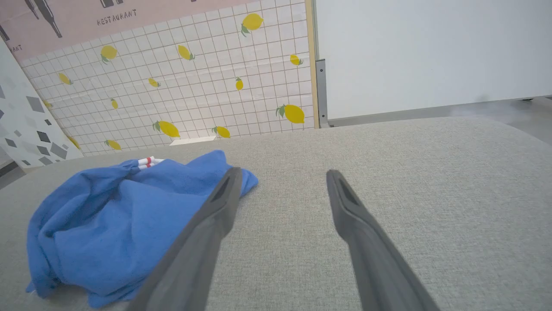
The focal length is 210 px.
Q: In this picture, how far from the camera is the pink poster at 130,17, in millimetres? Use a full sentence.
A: In camera coordinates, the pink poster at 130,17 has a depth of 746 millimetres.
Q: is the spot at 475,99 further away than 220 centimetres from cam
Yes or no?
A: No.
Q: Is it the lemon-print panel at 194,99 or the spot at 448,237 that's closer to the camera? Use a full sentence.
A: Measured from the camera, the closer of the lemon-print panel at 194,99 and the spot at 448,237 is the spot at 448,237.
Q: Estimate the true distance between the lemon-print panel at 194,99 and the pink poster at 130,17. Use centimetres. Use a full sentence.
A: From the lemon-print panel at 194,99 to the pink poster at 130,17 it is 35.7 centimetres.
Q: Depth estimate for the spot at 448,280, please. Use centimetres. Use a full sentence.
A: The distance between the lens and the spot at 448,280 is 15.7 centimetres.
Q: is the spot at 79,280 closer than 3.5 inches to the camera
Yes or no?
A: No.
